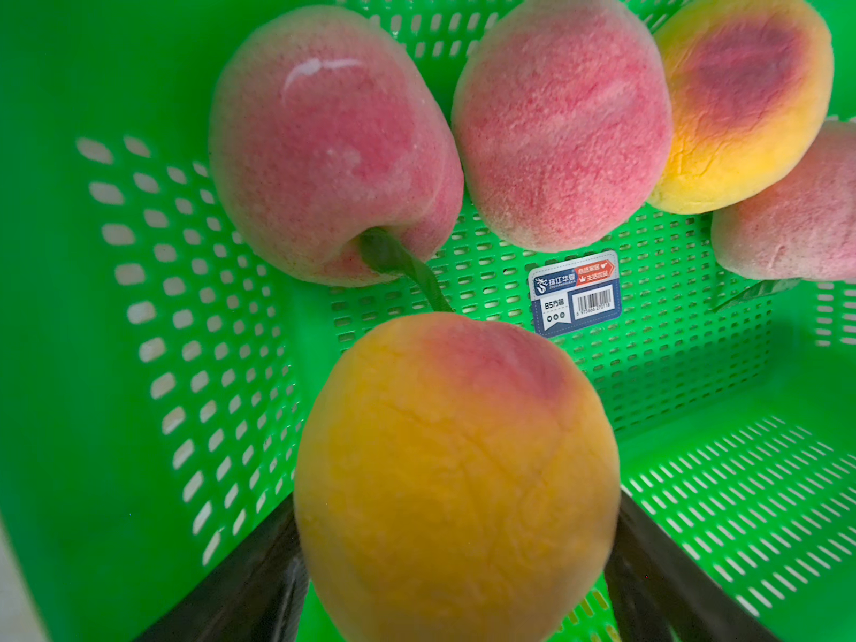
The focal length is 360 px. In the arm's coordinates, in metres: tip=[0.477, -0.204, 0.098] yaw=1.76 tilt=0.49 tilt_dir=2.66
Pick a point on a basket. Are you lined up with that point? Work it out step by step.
Basket: at (45, 333)
Going straight down, the gripper lands at: (451, 513)
Error right in the image ≈ -0.073 m
Error up in the image ≈ 0.051 m
Image right, in the arm's axes = (cos(yaw), sin(yaw)) = (cos(1.76), sin(1.76)) = (-0.188, 0.982)
Image up, in the arm's axes = (-sin(yaw), cos(yaw)) = (-0.982, -0.188)
Move = error right · image right + error up · image up = -0.073 · (-0.188, 0.982) + 0.051 · (-0.982, -0.188) = (-0.036, -0.081) m
New position = tip + move = (0.477, -0.204) + (-0.036, -0.081) = (0.441, -0.285) m
Length of the move = √((-0.036)² + (-0.081)²) = 0.089 m
Lined up (within 0.02 m)? 0.089 ≥ 0.02, so no
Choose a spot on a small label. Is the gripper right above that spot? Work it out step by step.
Small label: at (574, 295)
Going straight down, the gripper lands at: (451, 513)
Error right in the image ≈ 0.089 m
Error up in the image ≈ 0.049 m
Image right, in the arm's axes = (cos(yaw), sin(yaw)) = (cos(1.76), sin(1.76)) = (-0.188, 0.982)
Image up, in the arm's axes = (-sin(yaw), cos(yaw)) = (-0.982, -0.188)
Move = error right · image right + error up · image up = 0.089 · (-0.188, 0.982) + 0.049 · (-0.982, -0.188) = (-0.065, 0.078) m
New position = tip + move = (0.477, -0.204) + (-0.065, 0.078) = (0.412, -0.126) m
Length of the move = √((-0.065)² + 0.078²) = 0.102 m
Lined up (within 0.02 m)? 0.102 ≥ 0.02, so no
